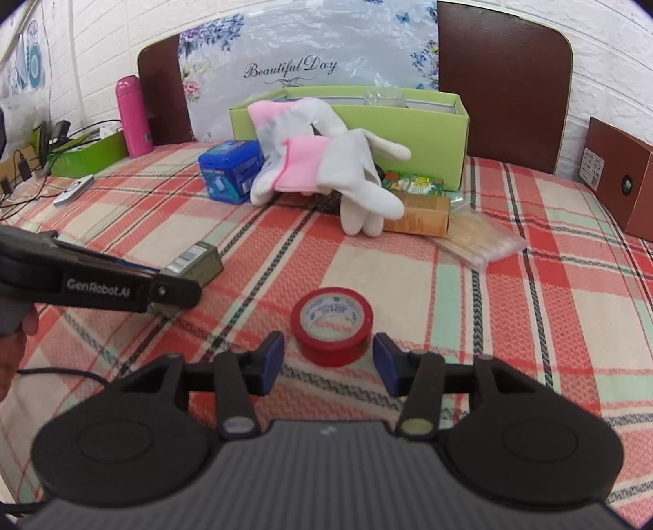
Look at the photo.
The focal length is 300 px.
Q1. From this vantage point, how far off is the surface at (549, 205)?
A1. 0.280 m

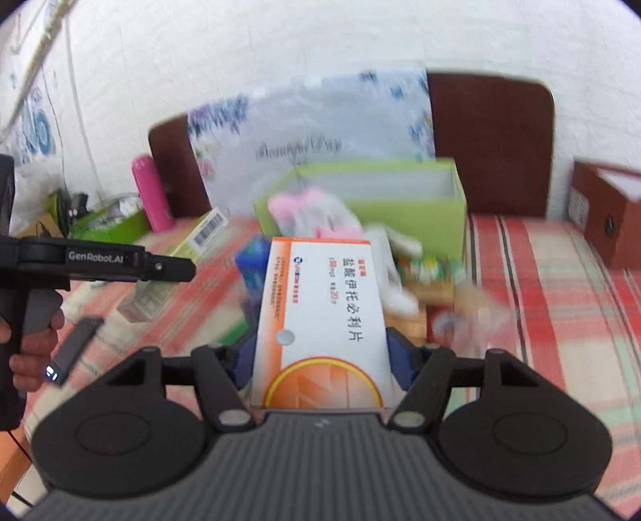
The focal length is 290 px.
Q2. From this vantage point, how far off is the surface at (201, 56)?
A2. 0.473 m

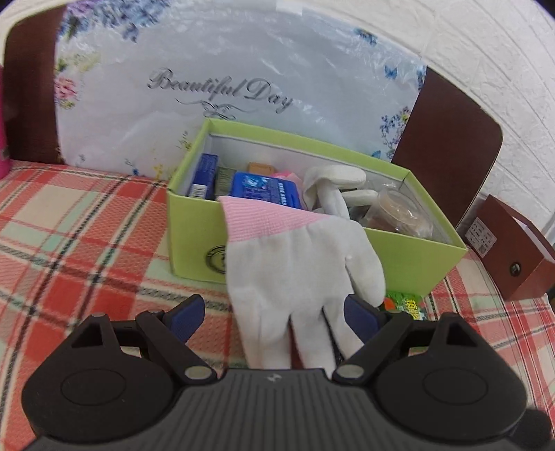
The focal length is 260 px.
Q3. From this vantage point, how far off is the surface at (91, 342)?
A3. 0.070 m

